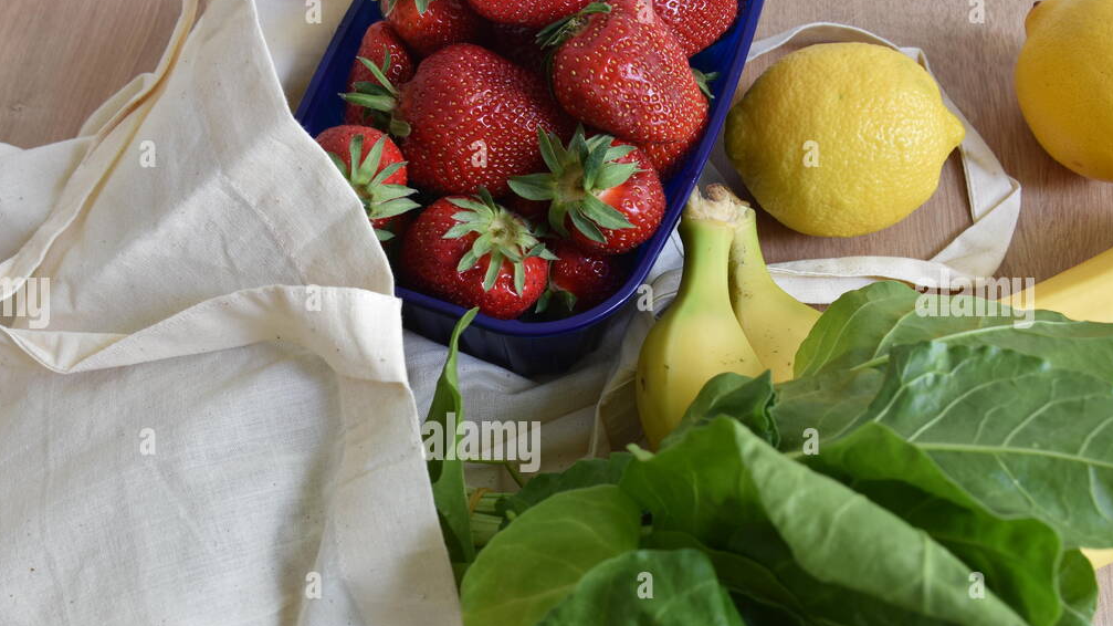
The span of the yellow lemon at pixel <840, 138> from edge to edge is 0.068 m.
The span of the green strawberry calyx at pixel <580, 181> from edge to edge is 0.035 m.
